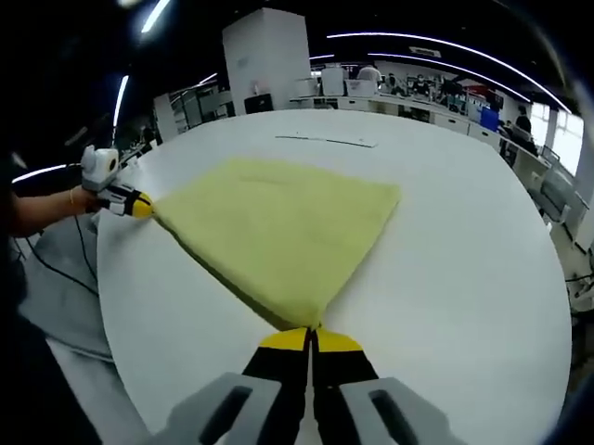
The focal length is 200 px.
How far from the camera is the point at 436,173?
27.6 cm

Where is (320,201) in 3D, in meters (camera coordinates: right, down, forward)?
(0.014, -0.042, 0.223)

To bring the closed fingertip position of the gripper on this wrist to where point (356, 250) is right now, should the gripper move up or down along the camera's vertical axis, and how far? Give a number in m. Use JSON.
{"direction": "up", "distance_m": 0.045}

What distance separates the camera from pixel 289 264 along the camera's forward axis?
163 mm

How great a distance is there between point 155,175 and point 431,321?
0.755 meters

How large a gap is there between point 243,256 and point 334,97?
247.8 centimetres

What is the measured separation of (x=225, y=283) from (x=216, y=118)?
20.989ft

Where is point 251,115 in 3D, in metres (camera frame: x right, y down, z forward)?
(-0.374, -0.821, 1.081)

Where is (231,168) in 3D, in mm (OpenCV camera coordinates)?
(-155, -143, 358)

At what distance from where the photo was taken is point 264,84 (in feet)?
6.987

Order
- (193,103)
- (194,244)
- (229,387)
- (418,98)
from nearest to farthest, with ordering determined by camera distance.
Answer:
(229,387) → (194,244) → (418,98) → (193,103)

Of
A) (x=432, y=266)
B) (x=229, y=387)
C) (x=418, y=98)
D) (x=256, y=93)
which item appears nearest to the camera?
(x=229, y=387)

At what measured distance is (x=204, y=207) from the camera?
10.35 inches

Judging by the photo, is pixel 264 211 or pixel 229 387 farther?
pixel 264 211

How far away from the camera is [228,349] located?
0.393 ft

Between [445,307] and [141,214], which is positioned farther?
[141,214]

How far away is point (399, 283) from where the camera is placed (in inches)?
5.70

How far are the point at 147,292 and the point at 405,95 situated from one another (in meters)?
5.700

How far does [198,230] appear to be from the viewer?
0.223 m

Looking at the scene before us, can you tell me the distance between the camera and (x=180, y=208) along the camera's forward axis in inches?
10.80

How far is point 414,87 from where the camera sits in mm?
3449

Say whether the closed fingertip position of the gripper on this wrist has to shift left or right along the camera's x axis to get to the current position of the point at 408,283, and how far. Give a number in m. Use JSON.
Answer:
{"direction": "right", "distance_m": 0.071}

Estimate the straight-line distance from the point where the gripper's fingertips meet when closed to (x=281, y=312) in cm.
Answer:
3.1

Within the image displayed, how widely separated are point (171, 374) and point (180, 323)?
0.050 meters

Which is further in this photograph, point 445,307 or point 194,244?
point 194,244

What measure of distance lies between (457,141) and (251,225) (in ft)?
2.249

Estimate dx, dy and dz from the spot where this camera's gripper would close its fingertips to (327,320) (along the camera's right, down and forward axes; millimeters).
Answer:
(2, 3, 3)
